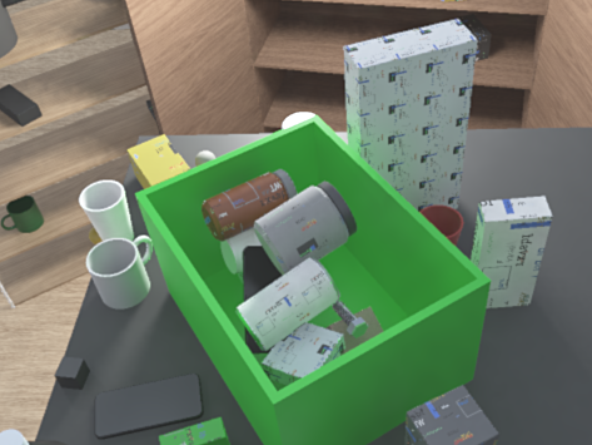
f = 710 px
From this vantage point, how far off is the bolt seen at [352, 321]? Its depth is about 89.9cm.
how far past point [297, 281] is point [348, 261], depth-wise Approximately 28.7cm.
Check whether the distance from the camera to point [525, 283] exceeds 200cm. No.
